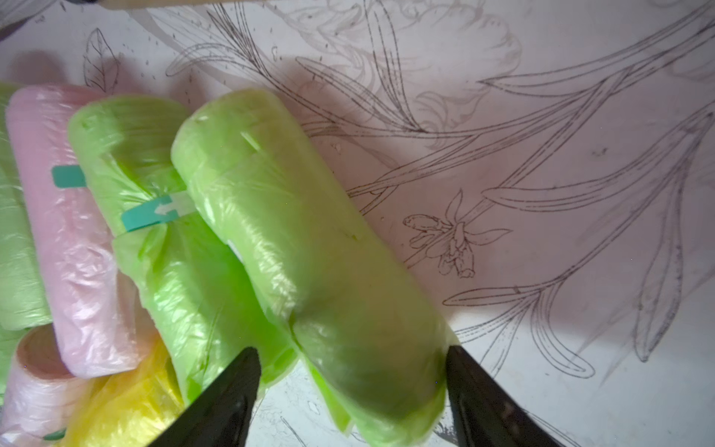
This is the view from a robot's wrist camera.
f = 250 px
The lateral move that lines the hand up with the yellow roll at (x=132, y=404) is 0.115 m left.
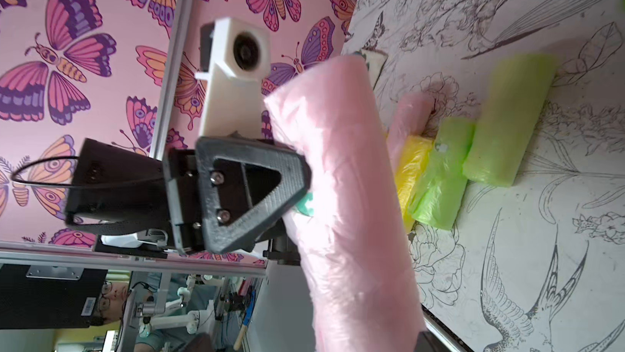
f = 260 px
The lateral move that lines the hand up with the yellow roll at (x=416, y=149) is 0.148 m right.
